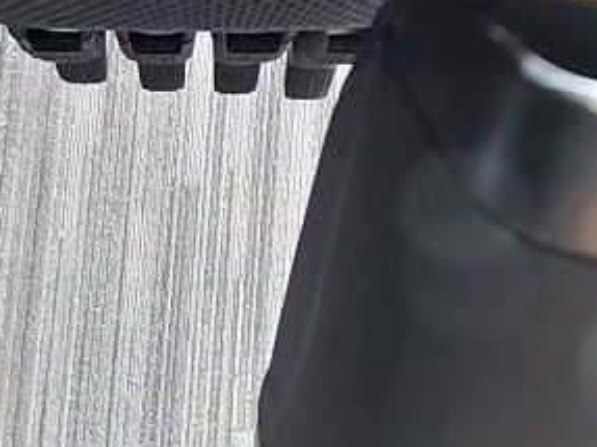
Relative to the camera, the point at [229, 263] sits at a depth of 0.678 m.
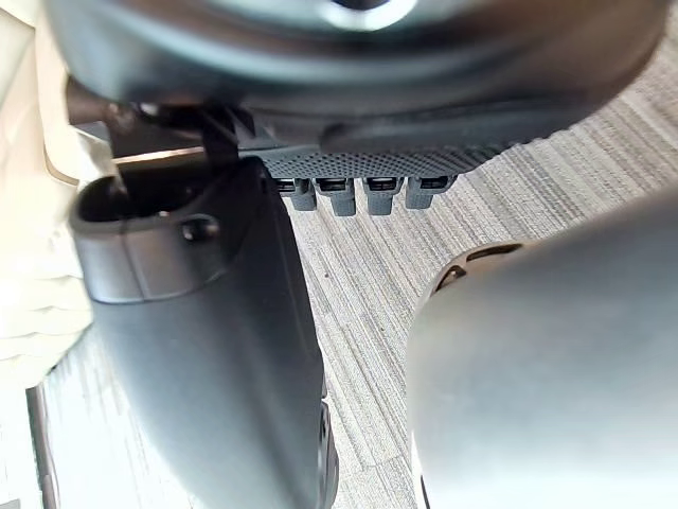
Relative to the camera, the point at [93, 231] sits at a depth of 0.041 m.
